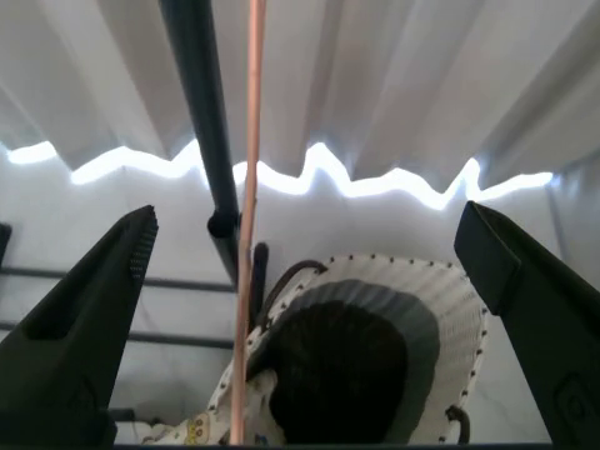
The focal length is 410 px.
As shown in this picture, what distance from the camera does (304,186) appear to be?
116.9 cm

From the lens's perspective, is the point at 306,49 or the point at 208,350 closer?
the point at 306,49

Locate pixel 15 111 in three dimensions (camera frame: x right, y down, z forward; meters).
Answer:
(-0.716, -0.286, 0.971)

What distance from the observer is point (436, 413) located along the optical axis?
0.651 m

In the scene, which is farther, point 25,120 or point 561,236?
point 561,236

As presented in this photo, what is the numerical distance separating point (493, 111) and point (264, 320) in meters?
0.662

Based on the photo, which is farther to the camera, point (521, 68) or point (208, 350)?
point (208, 350)

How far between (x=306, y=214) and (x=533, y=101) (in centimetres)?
59.5

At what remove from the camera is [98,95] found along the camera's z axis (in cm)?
89.7

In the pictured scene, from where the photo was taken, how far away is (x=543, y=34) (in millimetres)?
693

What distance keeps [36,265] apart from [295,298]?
2.702 ft

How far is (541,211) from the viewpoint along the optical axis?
4.016 feet

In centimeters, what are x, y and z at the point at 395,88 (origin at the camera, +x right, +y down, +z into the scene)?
(19.3, -27.7, 82.6)

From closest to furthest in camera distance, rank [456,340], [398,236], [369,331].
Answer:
[456,340]
[369,331]
[398,236]

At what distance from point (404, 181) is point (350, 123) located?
30.4 centimetres

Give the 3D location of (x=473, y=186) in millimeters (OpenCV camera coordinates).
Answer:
(513, -114, 1227)

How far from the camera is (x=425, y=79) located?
81.1cm

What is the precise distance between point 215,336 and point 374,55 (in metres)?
0.758

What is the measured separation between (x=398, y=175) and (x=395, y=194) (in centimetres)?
5.8

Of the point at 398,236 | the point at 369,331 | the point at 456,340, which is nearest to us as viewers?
the point at 456,340

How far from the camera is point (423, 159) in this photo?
108.5cm

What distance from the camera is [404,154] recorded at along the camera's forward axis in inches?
42.09

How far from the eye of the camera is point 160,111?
37.37 inches
